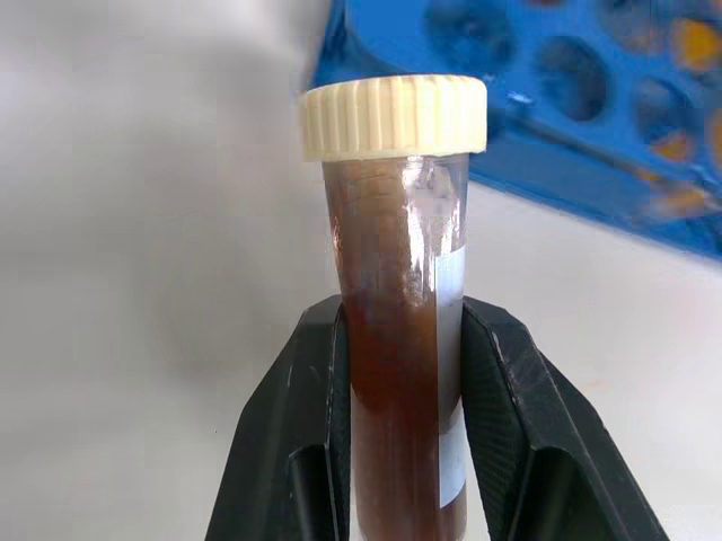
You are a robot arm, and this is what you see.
> What depth does the camera see the loose test tube at <395, 339> at? Use cm.
8.2 centimetres
> Tell me how far into the scene the surface at <613, 139> sits, measured from the camera. Use cm.
14.1 centimetres
> What's the distance from my viewpoint to the surface at <489, 45>? Use cm.
13.1 centimetres
> Which object lies further away from the lens, the surface at <607, 47> or the surface at <362, 267>?
The surface at <607, 47>
> what is distance of the surface at <257, 43> to the camera
Use cm.
15.6 centimetres
